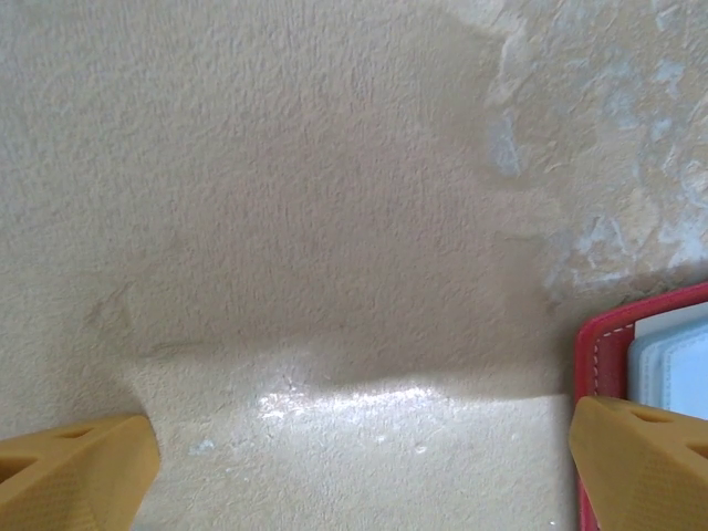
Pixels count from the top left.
nearer item, the spot at (59, 447) vs the spot at (545, 299) ... The spot at (59, 447).
nearer item, the spot at (346, 374) vs the spot at (75, 470) ... The spot at (75, 470).
the spot at (77, 412) depth from viewpoint ... 3.5 inches.
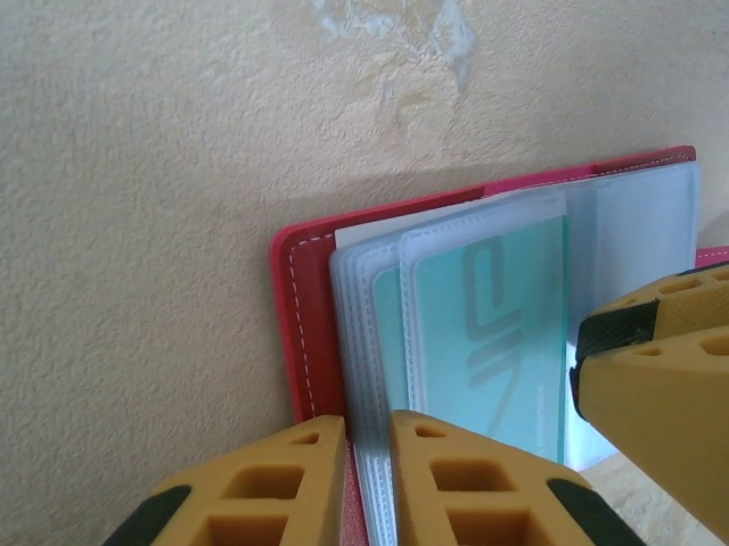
nearer item, the spot at (396, 160) vs the spot at (164, 294) ... The spot at (164, 294).
nearer item, the spot at (122, 155) vs the spot at (351, 408) ... The spot at (122, 155).
the spot at (625, 411) depth from viewpoint ... 3.6 inches.
